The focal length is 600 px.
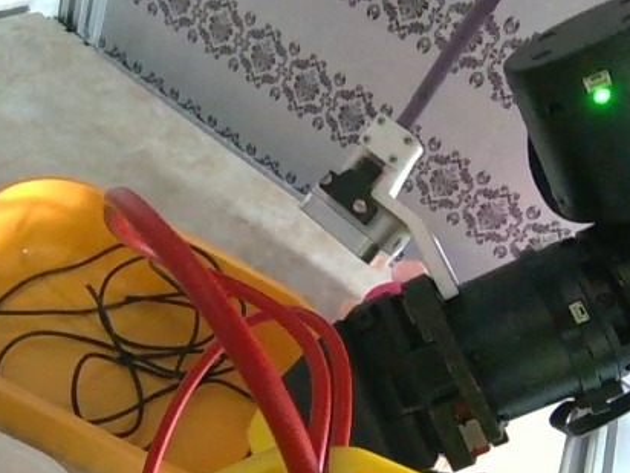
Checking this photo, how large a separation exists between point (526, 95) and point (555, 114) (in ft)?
0.037

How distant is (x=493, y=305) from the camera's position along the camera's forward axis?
21.7 cm

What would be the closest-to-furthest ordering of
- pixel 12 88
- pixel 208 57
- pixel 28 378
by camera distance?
pixel 28 378 → pixel 12 88 → pixel 208 57

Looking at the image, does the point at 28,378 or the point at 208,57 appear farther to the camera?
the point at 208,57

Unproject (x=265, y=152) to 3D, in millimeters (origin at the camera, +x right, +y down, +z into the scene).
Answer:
(-59, -99, 715)

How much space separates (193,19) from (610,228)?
582 mm

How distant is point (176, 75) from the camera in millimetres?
728

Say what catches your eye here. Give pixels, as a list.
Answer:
- red cable (225, 325)

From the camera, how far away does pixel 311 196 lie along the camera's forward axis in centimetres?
24.9

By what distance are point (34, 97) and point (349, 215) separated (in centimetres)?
44.7

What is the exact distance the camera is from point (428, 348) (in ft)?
0.676

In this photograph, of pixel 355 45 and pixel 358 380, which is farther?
pixel 355 45

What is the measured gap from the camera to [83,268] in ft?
1.453

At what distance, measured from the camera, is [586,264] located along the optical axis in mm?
212

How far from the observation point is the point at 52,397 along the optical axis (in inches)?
14.42

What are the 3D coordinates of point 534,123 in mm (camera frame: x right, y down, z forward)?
(72, -37, 198)

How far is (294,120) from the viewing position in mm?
678

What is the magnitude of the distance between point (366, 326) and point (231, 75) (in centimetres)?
53.2
